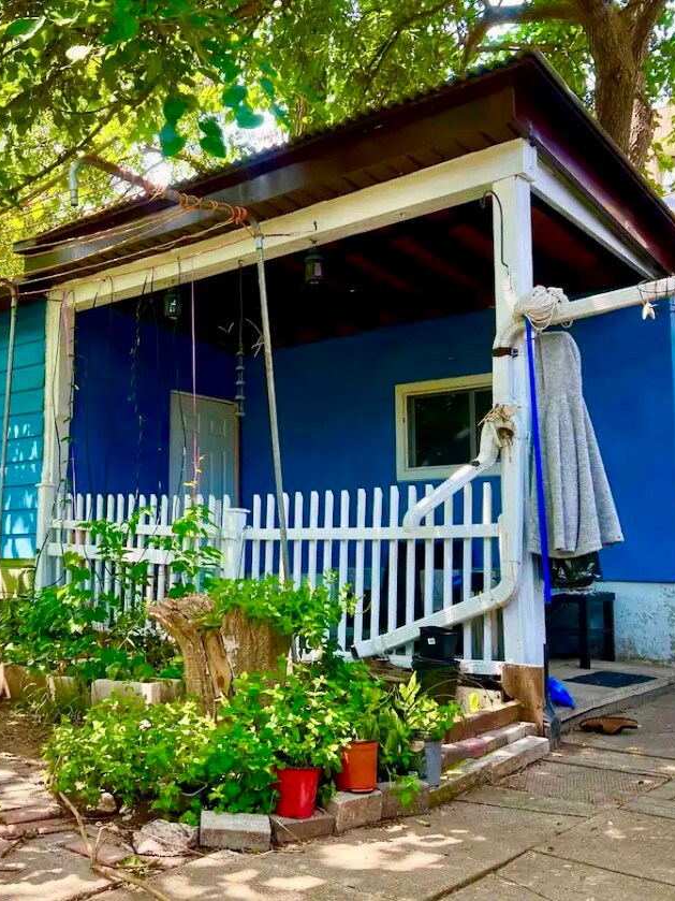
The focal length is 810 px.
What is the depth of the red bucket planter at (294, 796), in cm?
321.9
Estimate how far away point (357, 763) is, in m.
3.40
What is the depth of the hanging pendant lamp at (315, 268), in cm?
584.2
